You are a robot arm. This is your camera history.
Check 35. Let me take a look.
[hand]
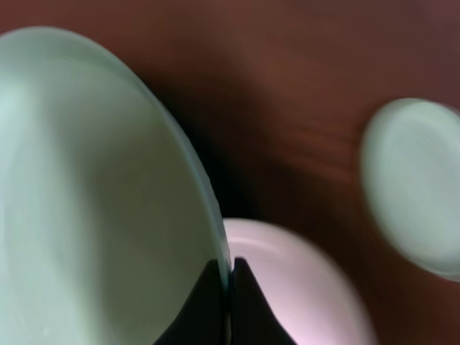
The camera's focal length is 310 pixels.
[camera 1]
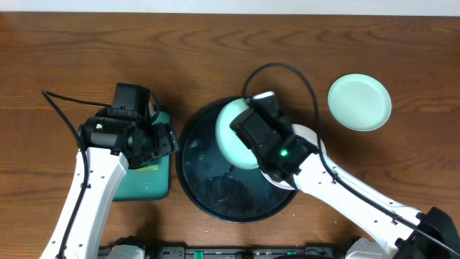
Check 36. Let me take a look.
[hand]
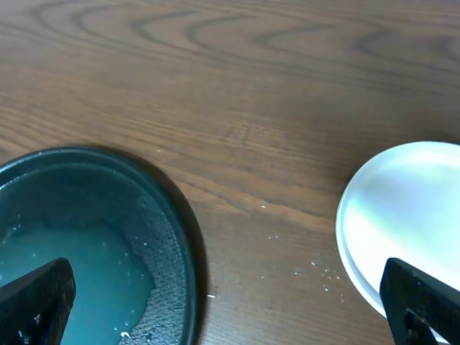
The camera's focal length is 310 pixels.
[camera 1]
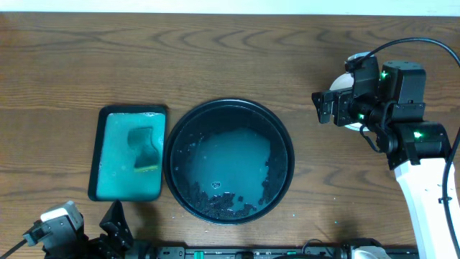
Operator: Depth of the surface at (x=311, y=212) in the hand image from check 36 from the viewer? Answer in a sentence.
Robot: Measured from the camera, the surface at (x=311, y=212) in the hand image from check 36 is 34.6 centimetres away.
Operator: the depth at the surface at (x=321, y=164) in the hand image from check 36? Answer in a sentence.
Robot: The surface at (x=321, y=164) in the hand image from check 36 is at a depth of 36.2 centimetres.
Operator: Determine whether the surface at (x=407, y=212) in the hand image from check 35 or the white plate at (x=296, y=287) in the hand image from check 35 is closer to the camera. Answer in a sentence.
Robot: The surface at (x=407, y=212) in the hand image from check 35 and the white plate at (x=296, y=287) in the hand image from check 35 differ in depth, and the closer of them is the white plate at (x=296, y=287) in the hand image from check 35.
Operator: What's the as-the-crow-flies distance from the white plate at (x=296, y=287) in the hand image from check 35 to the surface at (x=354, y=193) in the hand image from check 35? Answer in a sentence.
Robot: The straight-line distance between the white plate at (x=296, y=287) in the hand image from check 35 and the surface at (x=354, y=193) in the hand image from check 35 is 12.4 centimetres.
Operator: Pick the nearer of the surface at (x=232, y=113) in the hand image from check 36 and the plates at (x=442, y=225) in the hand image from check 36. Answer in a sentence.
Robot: The nearer to the camera, of the surface at (x=232, y=113) in the hand image from check 36 and the plates at (x=442, y=225) in the hand image from check 36, is the plates at (x=442, y=225) in the hand image from check 36.
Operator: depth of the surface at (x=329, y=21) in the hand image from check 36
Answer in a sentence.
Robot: The camera sees the surface at (x=329, y=21) in the hand image from check 36 at a depth of 42.6 centimetres.
